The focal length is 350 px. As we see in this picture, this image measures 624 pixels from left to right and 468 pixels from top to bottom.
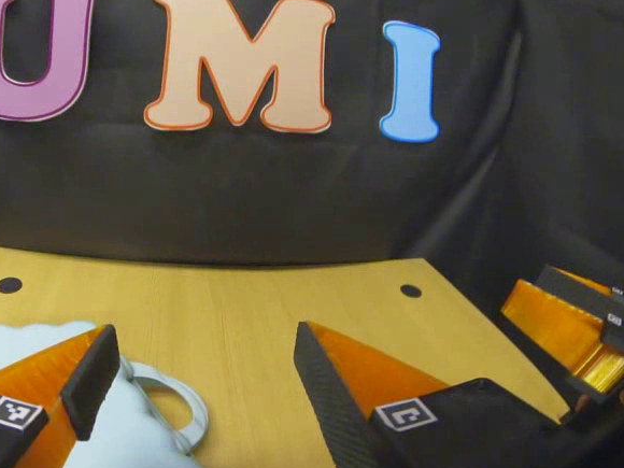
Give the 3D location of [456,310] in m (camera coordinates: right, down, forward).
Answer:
(0.321, 0.191, 0.687)

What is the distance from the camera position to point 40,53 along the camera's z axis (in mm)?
329

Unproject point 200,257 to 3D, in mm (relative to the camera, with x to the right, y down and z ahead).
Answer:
(-215, 56, 648)

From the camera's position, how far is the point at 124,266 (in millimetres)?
596

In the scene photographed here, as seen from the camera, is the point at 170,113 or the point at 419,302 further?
the point at 419,302

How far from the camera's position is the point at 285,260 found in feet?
2.33

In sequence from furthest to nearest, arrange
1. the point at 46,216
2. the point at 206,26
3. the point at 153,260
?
the point at 153,260 → the point at 46,216 → the point at 206,26

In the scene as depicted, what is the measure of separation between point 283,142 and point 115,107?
0.959 feet

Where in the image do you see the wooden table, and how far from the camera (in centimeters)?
(234, 311), 56.9 centimeters

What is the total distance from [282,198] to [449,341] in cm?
44.7

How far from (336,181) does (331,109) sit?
154 millimetres

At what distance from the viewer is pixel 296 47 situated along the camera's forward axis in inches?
19.79

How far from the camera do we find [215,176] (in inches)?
22.21

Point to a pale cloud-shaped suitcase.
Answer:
(126, 462)

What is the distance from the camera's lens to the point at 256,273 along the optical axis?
0.69 metres

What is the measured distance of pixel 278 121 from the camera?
0.55 metres

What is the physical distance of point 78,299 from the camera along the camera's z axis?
47.3 cm

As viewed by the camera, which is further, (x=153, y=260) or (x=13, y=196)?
(x=153, y=260)

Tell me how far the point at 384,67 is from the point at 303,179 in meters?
0.30
